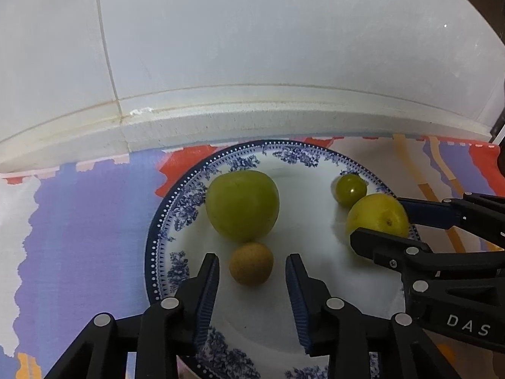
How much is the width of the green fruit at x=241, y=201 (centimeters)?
4.6 centimeters

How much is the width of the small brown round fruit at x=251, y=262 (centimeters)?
2.6 centimeters

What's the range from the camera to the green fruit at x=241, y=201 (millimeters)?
136 millimeters

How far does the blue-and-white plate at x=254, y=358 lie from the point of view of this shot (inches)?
4.5 inches

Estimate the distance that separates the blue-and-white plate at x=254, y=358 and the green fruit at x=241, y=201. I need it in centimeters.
9.5 centimeters

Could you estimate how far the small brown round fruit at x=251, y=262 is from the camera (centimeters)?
13.3 centimeters

